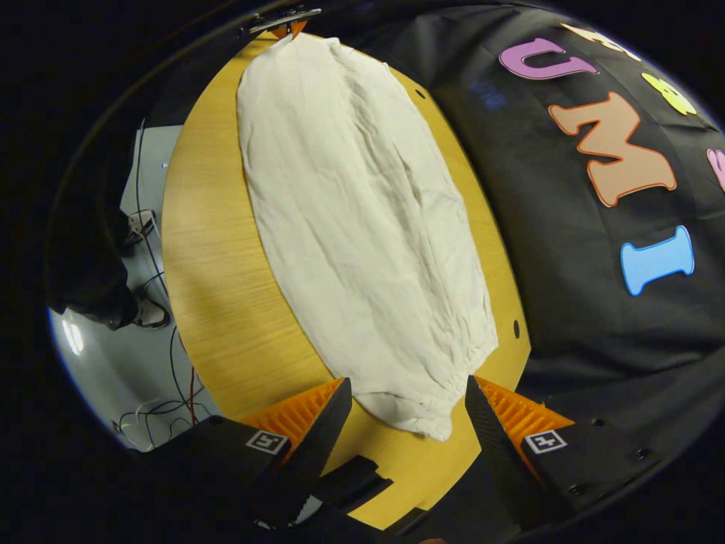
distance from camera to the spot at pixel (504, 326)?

about 46.8cm

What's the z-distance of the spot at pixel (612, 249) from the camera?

about 37.3cm

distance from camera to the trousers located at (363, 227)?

about 22.8cm

